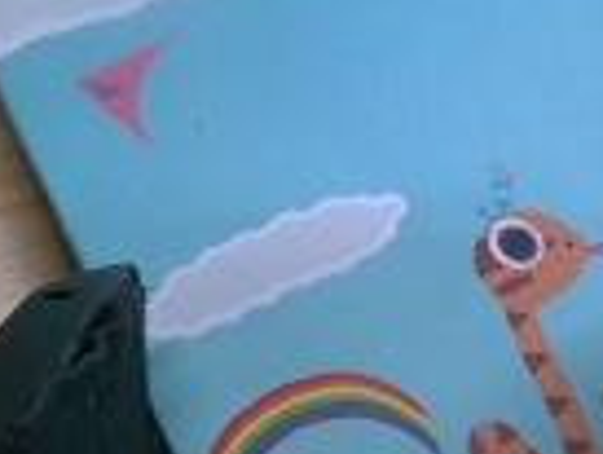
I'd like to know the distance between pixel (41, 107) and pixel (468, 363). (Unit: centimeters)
Approx. 5.3 centimeters.
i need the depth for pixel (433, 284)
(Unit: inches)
Approx. 3.9 inches.
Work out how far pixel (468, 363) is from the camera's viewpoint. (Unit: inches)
Approx. 3.7 inches.
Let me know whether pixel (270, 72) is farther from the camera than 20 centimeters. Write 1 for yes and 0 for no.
0
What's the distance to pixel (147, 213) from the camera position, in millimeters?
Approx. 100 millimeters.
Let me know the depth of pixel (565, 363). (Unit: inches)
Approx. 3.7 inches.
